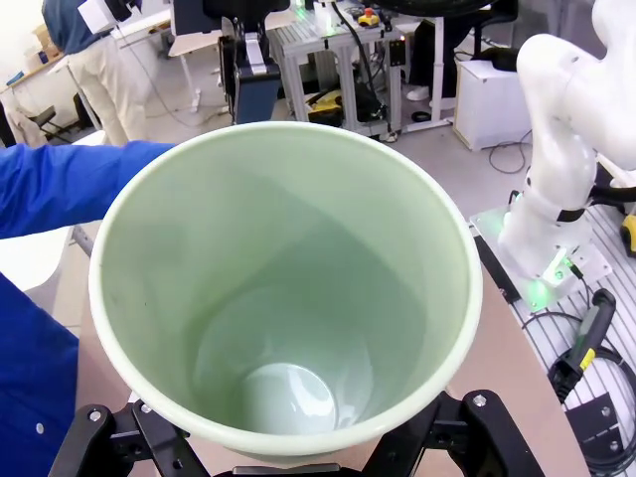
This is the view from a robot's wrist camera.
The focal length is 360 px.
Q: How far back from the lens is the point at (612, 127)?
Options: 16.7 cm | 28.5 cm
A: 28.5 cm
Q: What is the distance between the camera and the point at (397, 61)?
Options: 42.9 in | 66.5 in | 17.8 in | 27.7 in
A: 66.5 in
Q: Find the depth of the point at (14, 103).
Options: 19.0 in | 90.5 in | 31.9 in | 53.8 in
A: 90.5 in
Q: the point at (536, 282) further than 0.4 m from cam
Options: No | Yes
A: Yes
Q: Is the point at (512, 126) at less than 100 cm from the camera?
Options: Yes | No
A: No
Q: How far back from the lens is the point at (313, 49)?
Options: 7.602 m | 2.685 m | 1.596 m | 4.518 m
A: 1.596 m
